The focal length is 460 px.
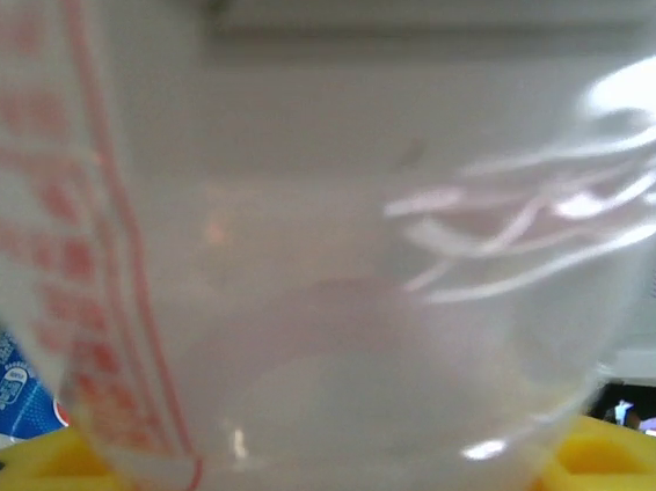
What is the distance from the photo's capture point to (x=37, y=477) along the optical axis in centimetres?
6.0

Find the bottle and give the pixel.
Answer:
(349,251)

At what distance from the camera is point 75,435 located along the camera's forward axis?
70mm

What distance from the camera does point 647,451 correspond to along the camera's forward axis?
65 mm

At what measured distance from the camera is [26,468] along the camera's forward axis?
0.062 metres

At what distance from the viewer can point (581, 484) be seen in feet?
0.190
